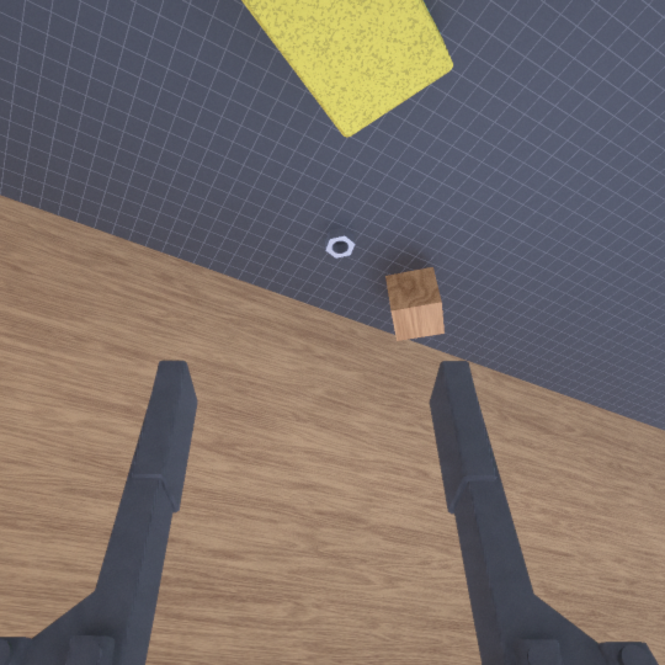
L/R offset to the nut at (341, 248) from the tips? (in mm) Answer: right 23 mm
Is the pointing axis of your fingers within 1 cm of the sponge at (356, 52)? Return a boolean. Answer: false
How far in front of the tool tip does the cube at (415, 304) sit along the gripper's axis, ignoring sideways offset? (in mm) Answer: 208 mm
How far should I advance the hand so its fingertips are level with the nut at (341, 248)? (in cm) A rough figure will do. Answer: 24 cm
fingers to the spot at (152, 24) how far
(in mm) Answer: 249 mm
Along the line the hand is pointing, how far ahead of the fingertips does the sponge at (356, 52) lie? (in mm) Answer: 197 mm
